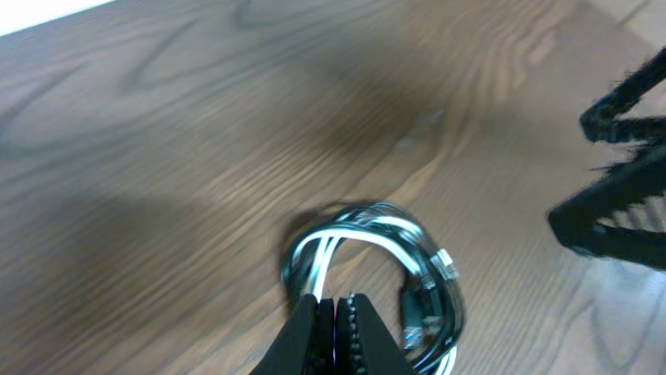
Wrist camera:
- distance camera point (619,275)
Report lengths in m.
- About 0.336 m from the camera.
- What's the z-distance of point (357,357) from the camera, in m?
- The depth is 0.069 m.
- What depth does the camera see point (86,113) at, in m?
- 0.285 m from the camera.
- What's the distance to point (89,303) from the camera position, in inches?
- Maybe 8.8 in.
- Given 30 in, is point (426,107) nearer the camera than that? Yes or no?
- Yes
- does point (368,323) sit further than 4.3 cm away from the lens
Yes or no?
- Yes
